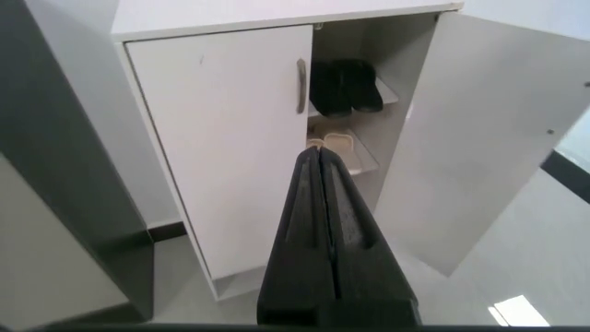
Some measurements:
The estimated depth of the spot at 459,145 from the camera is 57.6 cm.
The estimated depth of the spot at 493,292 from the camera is 95.0 cm.
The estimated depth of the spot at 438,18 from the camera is 48.8 cm.
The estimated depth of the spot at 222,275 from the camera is 79.9 cm.
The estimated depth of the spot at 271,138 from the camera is 52.5 cm.
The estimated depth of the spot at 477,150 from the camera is 55.6 cm.
